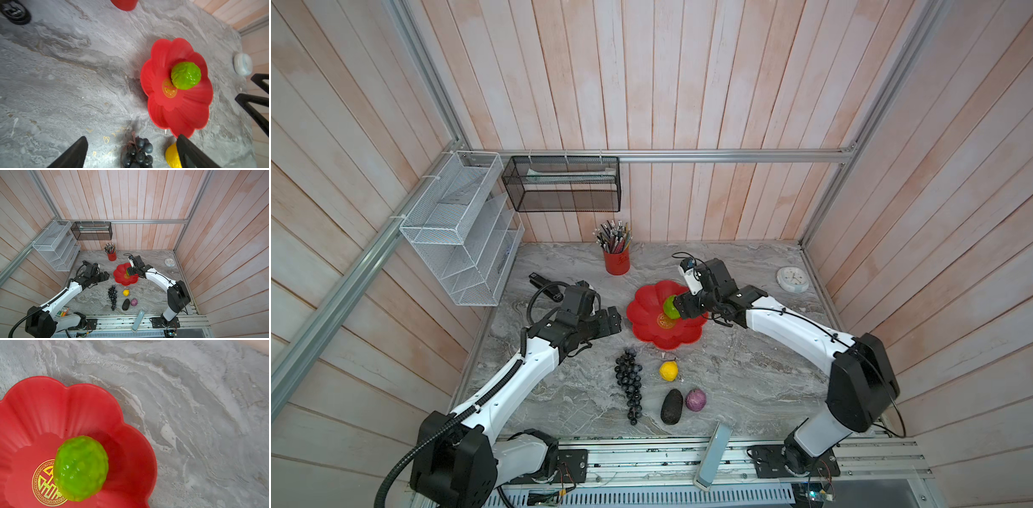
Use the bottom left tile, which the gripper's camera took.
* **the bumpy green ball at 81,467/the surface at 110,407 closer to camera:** bumpy green ball at 81,467
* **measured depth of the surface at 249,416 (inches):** 13.5
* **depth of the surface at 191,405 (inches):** 12.7
